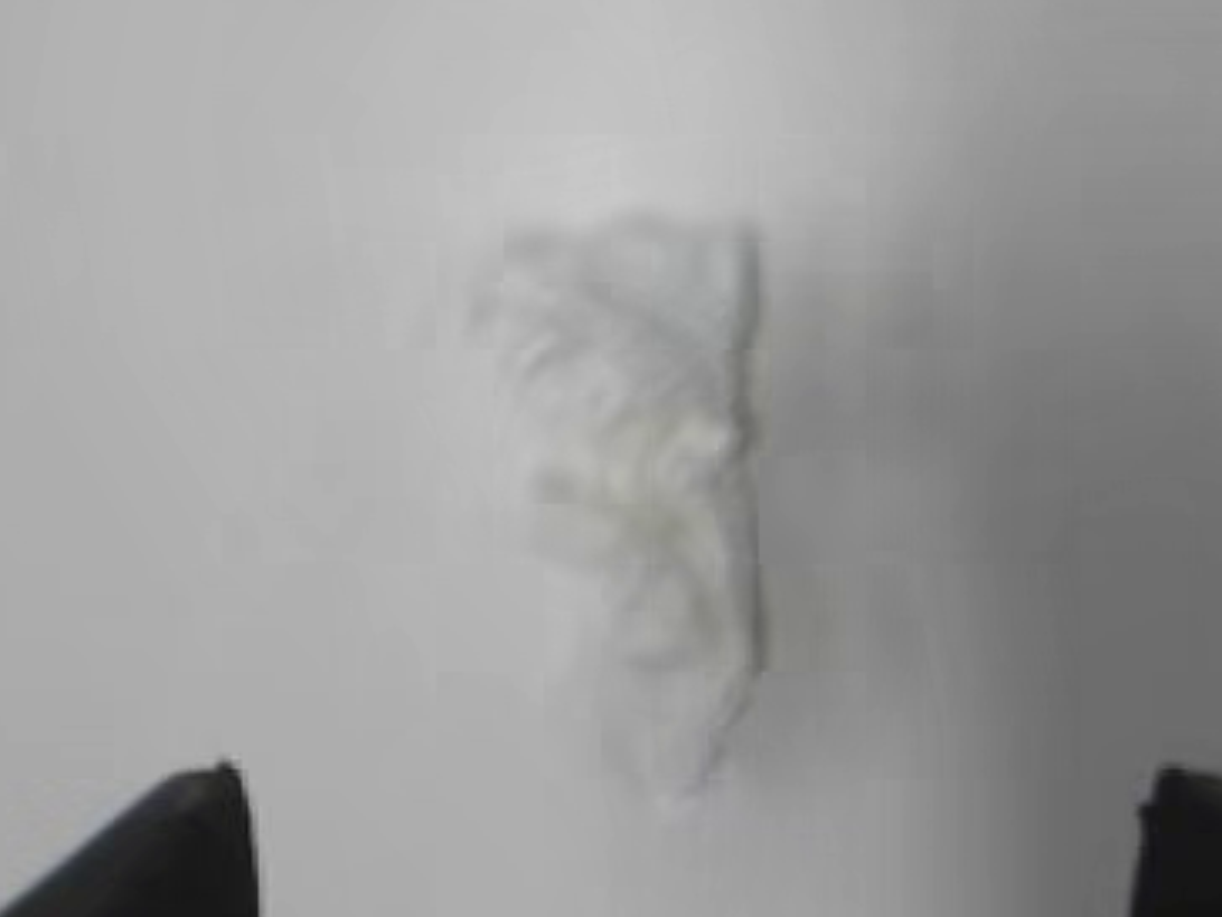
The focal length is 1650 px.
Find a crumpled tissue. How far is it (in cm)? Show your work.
Position in the image: (636, 488)
Endpoints: (523, 505), (758, 503)
Size in pixels = sqrt((758 - 523)^2 + (505 - 503)^2) = 235 px
Real size ≈ 3.8 cm
Distance = focal length * real size / size in pixels = 1650 * 3.8 / 235 = 26.7 cm
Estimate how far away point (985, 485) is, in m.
0.270
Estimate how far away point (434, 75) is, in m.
0.268
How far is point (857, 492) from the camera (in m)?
0.273
